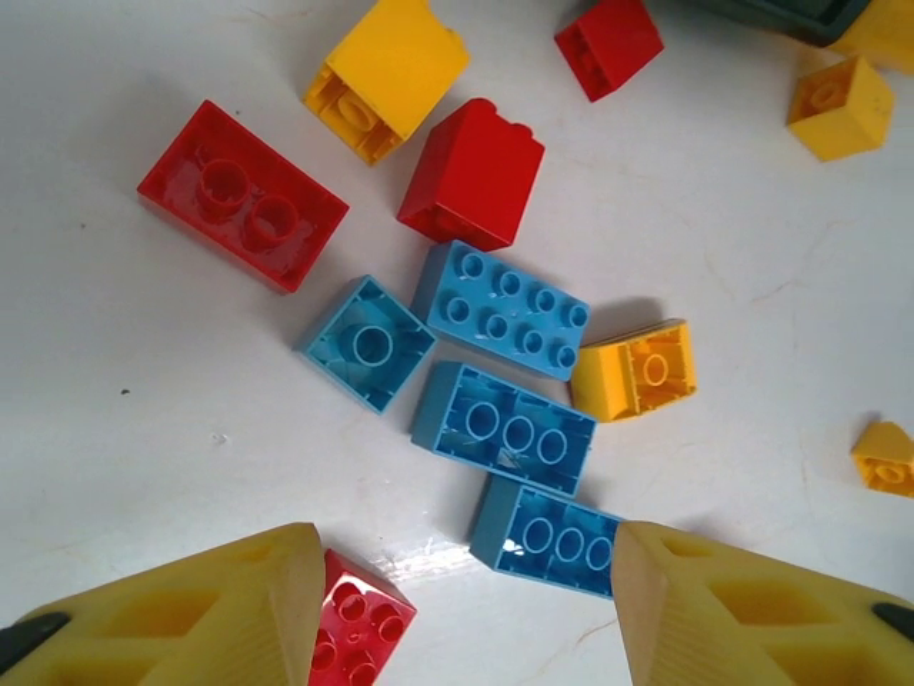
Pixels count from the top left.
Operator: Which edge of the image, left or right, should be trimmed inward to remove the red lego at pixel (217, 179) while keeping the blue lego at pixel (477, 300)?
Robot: Left
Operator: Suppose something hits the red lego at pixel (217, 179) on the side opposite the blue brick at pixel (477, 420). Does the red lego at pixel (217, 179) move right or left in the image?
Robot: Right
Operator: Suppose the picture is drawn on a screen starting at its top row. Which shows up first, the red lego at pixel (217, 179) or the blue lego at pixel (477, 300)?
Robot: The red lego
